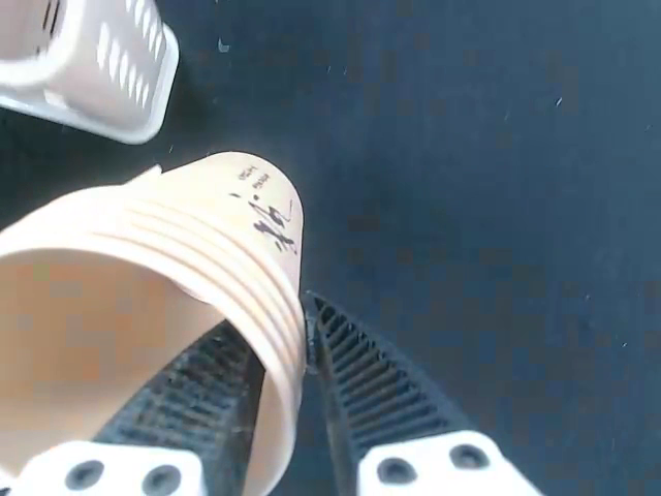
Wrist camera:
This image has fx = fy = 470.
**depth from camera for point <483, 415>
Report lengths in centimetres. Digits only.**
32.6

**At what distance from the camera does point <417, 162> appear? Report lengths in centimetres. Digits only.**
32.9

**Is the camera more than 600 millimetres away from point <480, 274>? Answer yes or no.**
no

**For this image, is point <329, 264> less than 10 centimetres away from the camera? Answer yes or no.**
no

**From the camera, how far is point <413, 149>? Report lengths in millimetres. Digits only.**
329

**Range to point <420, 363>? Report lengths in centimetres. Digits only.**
31.9

